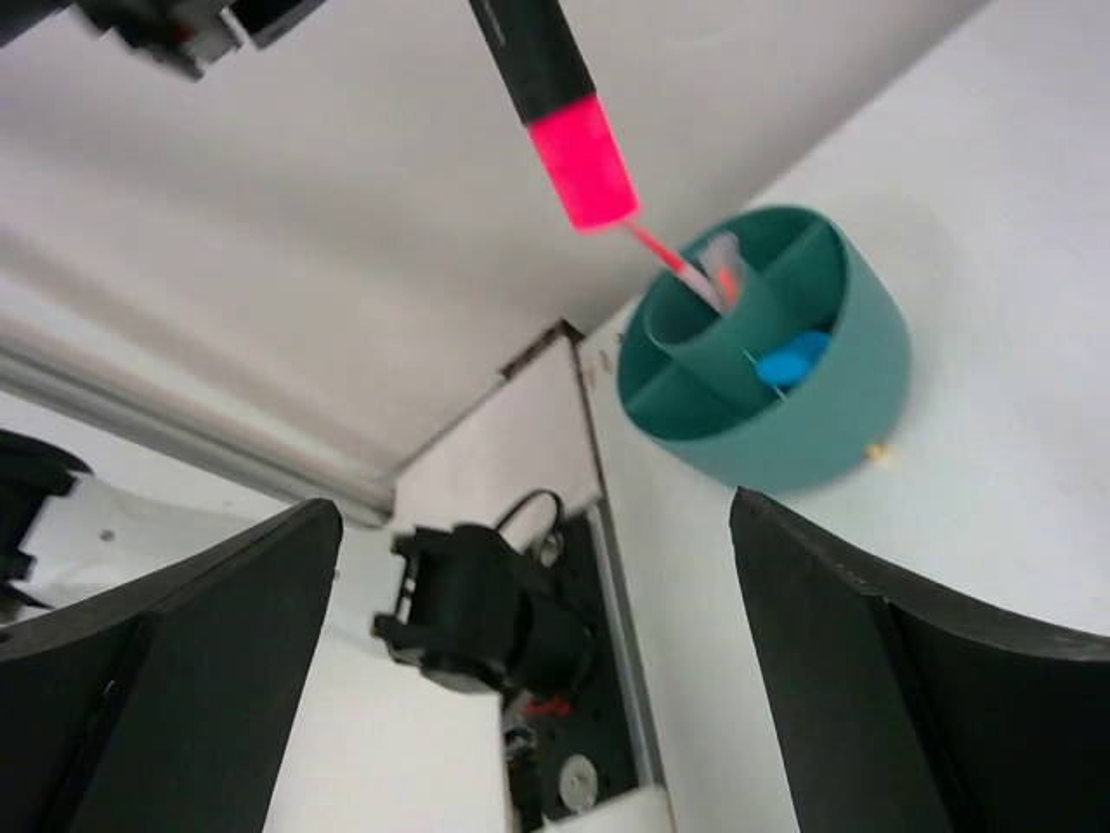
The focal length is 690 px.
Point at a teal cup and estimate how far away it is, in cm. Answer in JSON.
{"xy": [691, 391], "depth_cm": 38.8}
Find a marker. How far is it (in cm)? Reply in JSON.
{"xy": [529, 39], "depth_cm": 16.2}
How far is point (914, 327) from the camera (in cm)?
38.8
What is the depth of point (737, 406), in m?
0.381
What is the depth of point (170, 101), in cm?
48.4
